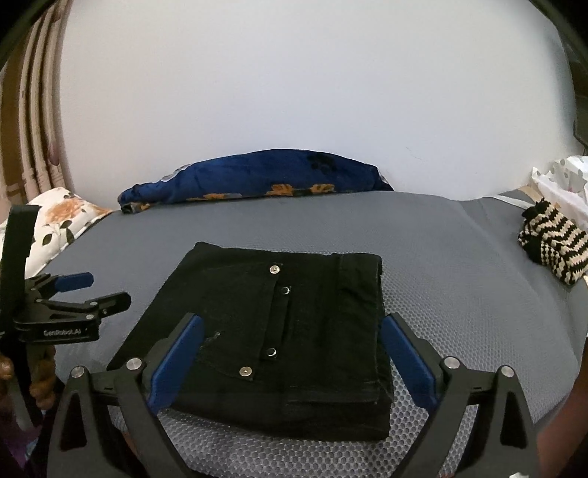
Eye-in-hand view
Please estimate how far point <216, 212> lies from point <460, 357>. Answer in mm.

575 mm

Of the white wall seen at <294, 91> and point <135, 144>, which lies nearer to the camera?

The white wall seen at <294, 91>

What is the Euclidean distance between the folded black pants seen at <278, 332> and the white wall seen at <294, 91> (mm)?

608 mm

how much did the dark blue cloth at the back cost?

can't tell from a photo

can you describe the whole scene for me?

a black gripper with blue pads reaches toward a dark folded piece of clothing on a grey surface that looks like a bed or mattress. a navy cloth with orange patterns lies along the back near a plain white wall. there's a floral fabric and another gripper device at the left, and a black and cream patterned item at the right.

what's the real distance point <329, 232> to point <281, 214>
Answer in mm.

130 mm

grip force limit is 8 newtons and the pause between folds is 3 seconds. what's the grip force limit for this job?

the grip force limit is 8 newtons.

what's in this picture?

a folded black garment with buttons lies on a grey padded surface, with gripper jaws in front of it and a dark blue patterned cloth behind.

